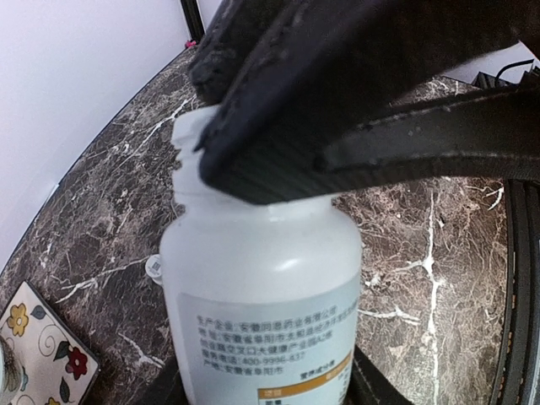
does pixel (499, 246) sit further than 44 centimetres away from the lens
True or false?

false

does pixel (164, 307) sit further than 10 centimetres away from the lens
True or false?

true

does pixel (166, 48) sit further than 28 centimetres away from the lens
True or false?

true

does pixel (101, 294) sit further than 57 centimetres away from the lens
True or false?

false

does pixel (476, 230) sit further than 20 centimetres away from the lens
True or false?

true

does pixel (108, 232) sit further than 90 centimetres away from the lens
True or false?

false

